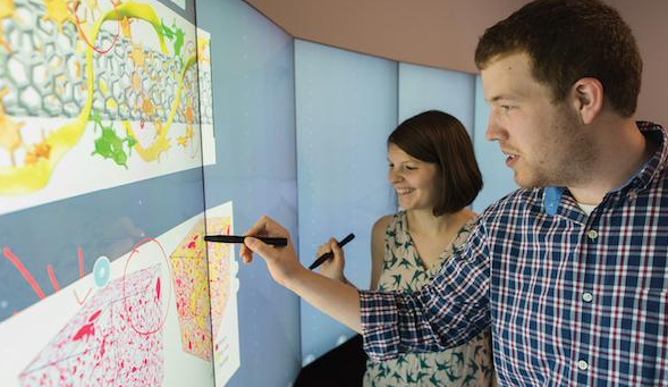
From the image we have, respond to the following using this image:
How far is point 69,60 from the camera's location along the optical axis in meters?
0.71

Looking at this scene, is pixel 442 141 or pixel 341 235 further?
pixel 341 235

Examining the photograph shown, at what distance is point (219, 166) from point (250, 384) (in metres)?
0.84

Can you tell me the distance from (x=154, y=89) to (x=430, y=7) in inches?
106

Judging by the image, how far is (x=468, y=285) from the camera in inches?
41.9

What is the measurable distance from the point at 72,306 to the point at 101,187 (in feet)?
0.64

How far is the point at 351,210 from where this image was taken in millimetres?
2863

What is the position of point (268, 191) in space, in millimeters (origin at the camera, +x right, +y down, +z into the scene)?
(-257, -9, 1870)

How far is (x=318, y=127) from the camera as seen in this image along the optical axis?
251 centimetres

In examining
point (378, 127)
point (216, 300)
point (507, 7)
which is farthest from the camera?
point (507, 7)

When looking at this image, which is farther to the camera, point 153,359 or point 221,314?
point 221,314

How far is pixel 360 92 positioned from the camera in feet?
9.23

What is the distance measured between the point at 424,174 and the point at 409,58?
1732mm

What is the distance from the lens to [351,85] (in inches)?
107

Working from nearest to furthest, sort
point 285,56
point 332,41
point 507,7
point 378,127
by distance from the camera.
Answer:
point 285,56
point 332,41
point 378,127
point 507,7

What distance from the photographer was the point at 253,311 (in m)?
1.73

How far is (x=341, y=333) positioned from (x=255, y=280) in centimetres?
141

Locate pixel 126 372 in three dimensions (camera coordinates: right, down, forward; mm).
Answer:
(-372, 321, 862)

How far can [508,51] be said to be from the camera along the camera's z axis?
881 mm

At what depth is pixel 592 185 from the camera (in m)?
0.89

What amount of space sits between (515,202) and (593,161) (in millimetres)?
212

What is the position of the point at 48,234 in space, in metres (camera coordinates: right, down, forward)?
(-0.40, 0.06, 0.67)

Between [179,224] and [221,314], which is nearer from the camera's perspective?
[179,224]
